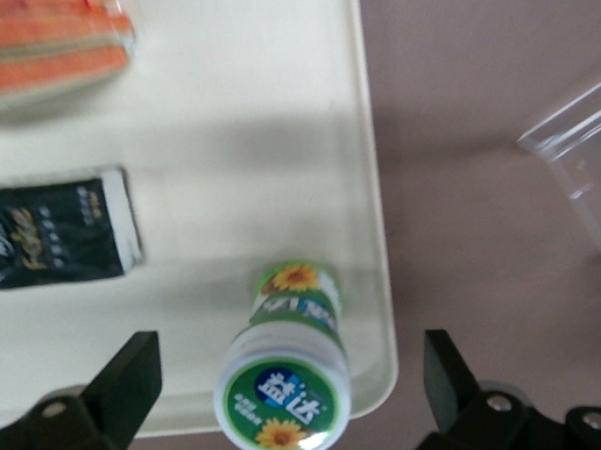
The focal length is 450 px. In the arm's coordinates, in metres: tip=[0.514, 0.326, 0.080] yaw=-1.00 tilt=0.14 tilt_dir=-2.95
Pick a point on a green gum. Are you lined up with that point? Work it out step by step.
Green gum: pixel (285, 378)
Spot straight below the gripper: (315, 235)
Gap right in the image ≈ -0.006 m
Gap up in the image ≈ -0.025 m
Image right, in the arm's axes = (cos(yaw), sin(yaw)) = (cos(-1.00), sin(-1.00)) = (0.540, -0.841)
Image up, in the arm's axes = (-sin(yaw), cos(yaw)) = (0.841, 0.540)
Move = gap right × image right + gap up × image up = -0.006 × (0.540, -0.841) + (-0.025) × (0.841, 0.540) = (-0.024, -0.008) m
New position = tip + move = (0.514, 0.326) + (-0.024, -0.008) = (0.490, 0.318) m
Distance to move = √((-0.024)² + (-0.008)²) = 0.025 m
Lined up (within 0.02 m)? 0.025 ≥ 0.02, so no
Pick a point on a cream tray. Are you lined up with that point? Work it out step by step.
Cream tray: pixel (239, 41)
Spot straight below the gripper: (315, 235)
Gap right in the image ≈ -0.035 m
Gap up in the image ≈ 0.102 m
Image right, in the arm's axes = (cos(yaw), sin(yaw)) = (cos(-1.00), sin(-1.00)) = (0.540, -0.841)
Image up, in the arm's axes = (-sin(yaw), cos(yaw)) = (0.841, 0.540)
Move = gap right × image right + gap up × image up = -0.035 × (0.540, -0.841) + 0.102 × (0.841, 0.540) = (0.067, 0.085) m
New position = tip + move = (0.514, 0.326) + (0.067, 0.085) = (0.581, 0.411) m
Distance to move = √(0.067² + 0.085²) = 0.108 m
Lined up (within 0.02 m)? 0.108 ≥ 0.02, so no
